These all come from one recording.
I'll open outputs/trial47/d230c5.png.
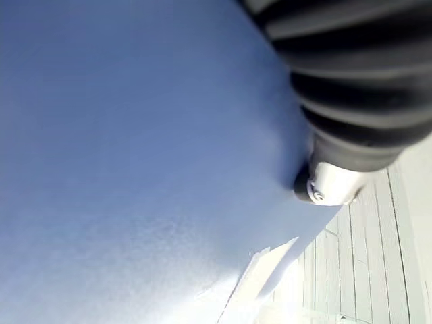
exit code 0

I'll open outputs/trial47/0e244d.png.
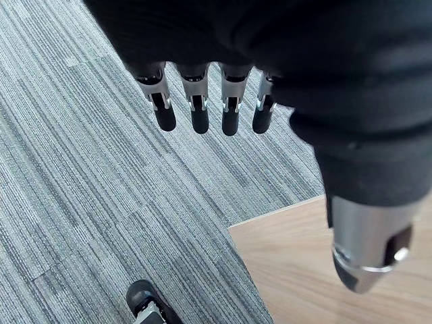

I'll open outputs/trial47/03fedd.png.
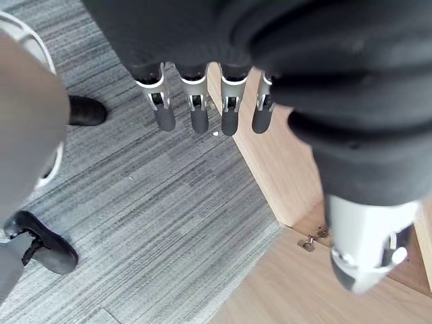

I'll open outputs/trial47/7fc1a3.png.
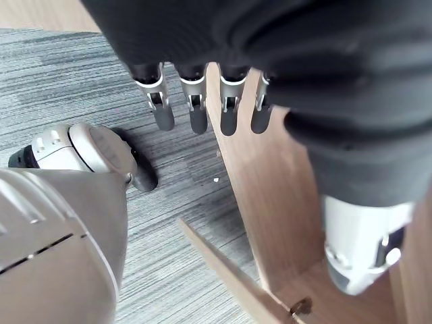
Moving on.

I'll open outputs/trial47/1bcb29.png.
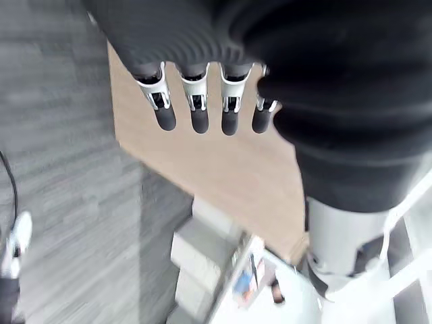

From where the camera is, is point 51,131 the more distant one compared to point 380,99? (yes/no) Yes.
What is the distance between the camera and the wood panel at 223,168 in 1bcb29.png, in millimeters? About 682 millimeters from the camera.
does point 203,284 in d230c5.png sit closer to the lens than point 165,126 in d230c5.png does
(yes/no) No.
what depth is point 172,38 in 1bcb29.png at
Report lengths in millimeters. About 74 millimeters.
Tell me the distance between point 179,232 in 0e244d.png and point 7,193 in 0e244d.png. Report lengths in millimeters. Straight line: 382 millimeters.
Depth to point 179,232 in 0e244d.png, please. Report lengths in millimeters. I'd say 511 millimeters.
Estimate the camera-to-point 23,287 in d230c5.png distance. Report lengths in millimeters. It's about 70 millimeters away.
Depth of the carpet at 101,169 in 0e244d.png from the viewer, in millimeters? Somewhere near 514 millimeters.
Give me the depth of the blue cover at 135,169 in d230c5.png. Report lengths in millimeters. The blue cover at 135,169 in d230c5.png sits about 66 millimeters away.
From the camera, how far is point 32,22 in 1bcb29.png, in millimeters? Approximately 520 millimeters.
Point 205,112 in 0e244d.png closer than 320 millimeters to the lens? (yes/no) Yes.
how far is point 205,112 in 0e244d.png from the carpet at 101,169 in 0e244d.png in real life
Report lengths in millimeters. About 451 millimeters.
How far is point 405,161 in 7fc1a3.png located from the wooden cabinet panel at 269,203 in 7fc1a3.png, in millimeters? Estimated: 624 millimeters.
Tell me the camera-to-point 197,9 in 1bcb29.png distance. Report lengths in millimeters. Roughly 63 millimeters from the viewpoint.
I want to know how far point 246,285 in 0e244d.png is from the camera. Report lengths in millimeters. Estimated at 510 millimeters.
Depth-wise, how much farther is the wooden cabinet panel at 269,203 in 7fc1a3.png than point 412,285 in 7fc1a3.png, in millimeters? The wooden cabinet panel at 269,203 in 7fc1a3.png sits 376 millimeters further back.
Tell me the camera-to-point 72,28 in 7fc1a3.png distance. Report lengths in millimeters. 436 millimeters from the camera.
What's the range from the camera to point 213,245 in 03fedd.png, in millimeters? The camera is 656 millimeters from point 213,245 in 03fedd.png.
